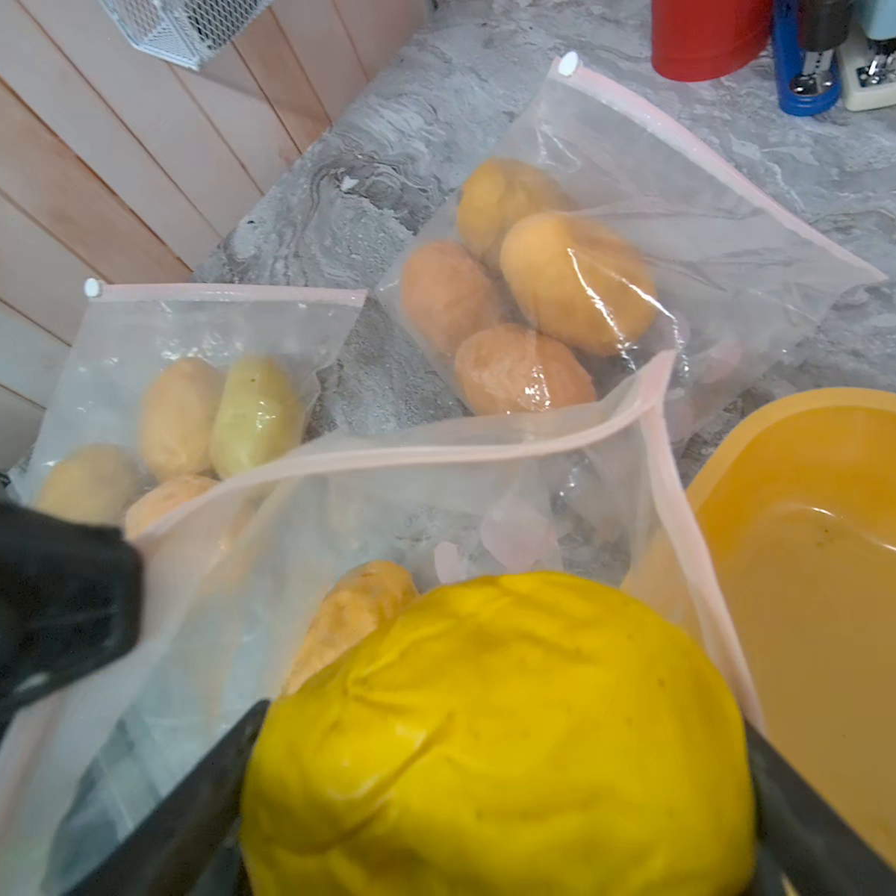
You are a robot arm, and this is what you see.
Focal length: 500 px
Tell me how to nudge the arm so it's aiming right at the wrinkled yellow potato seen at <502, 681>. No need to be exact.
right by 0 cm, then up by 3 cm

i need the depth for the wrinkled yellow potato seen at <502, 681>
No need to be exact.
around 7 cm

